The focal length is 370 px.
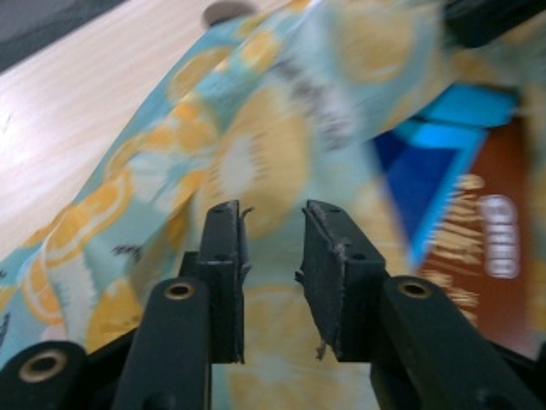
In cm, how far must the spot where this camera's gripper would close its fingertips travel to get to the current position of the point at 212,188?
5.5

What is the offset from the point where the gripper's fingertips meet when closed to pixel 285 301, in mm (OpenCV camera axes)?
(4, 29, 28)

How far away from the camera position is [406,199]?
180mm

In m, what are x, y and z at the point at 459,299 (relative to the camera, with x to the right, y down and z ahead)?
(0.077, 0.039, 0.160)

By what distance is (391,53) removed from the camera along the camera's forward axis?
179 mm

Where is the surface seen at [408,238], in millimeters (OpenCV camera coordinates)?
(60, 15, 171)

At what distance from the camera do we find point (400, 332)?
63mm

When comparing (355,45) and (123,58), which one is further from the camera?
(123,58)

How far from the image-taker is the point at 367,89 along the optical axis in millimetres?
176

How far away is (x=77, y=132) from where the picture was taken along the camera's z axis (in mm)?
254

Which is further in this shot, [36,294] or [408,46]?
[408,46]

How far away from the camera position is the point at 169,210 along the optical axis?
0.516 feet

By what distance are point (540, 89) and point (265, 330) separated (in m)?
0.175

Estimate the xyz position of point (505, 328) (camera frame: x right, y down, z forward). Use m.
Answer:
(0.094, 0.050, 0.157)

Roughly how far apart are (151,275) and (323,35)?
13.1 cm

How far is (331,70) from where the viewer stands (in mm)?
170

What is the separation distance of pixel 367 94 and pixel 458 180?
0.060 metres

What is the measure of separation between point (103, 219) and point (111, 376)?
100 millimetres

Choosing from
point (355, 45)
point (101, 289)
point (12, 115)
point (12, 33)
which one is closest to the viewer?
point (101, 289)

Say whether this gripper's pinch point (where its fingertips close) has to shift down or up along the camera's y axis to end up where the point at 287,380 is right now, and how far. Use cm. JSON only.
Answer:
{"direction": "down", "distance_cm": 6.1}

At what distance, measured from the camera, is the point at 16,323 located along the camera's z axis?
0.480 feet

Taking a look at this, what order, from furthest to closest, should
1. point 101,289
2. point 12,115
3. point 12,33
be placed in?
point 12,33 → point 12,115 → point 101,289

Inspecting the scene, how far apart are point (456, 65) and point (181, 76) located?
0.481ft

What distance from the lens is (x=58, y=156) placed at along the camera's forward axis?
0.244 meters

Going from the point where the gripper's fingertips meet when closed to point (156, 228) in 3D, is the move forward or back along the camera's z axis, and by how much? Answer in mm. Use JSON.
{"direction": "forward", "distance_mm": 38}

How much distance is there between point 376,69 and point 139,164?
11.9 centimetres

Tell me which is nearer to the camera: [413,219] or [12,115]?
[413,219]
